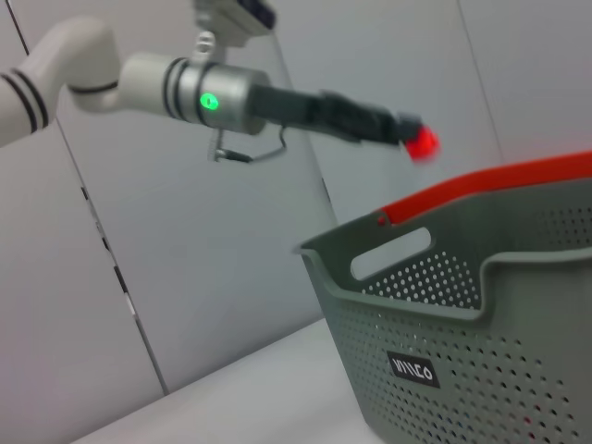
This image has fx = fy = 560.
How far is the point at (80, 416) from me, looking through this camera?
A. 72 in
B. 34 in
B.
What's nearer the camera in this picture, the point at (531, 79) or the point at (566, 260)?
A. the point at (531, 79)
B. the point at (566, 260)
B.
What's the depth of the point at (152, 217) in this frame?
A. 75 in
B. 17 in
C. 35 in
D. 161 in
C.
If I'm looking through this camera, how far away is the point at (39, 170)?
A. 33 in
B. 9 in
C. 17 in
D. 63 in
A.
